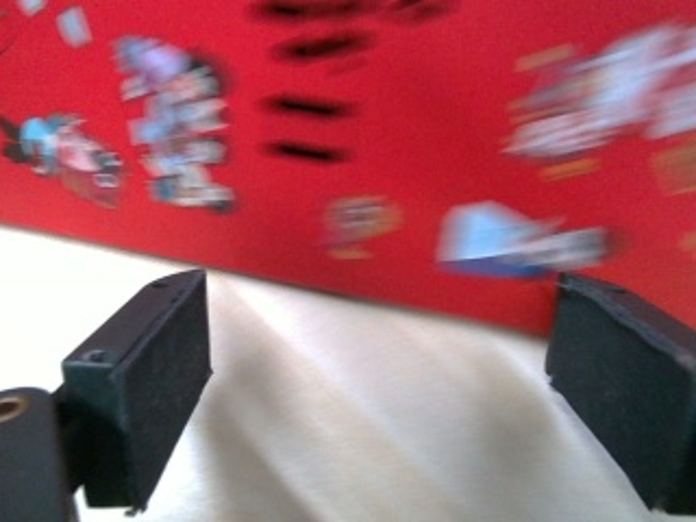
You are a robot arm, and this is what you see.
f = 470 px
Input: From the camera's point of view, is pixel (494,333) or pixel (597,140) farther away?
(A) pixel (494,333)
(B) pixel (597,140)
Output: A
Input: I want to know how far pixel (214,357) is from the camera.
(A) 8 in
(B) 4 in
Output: B
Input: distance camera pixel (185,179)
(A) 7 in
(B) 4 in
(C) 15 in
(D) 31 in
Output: B
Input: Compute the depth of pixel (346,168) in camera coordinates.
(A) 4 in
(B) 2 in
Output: A
